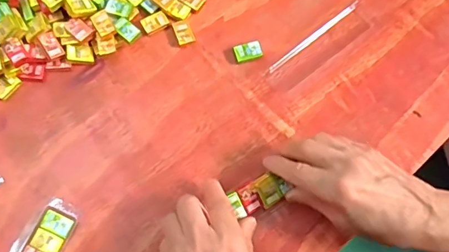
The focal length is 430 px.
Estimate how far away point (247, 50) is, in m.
0.414
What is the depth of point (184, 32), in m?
0.423
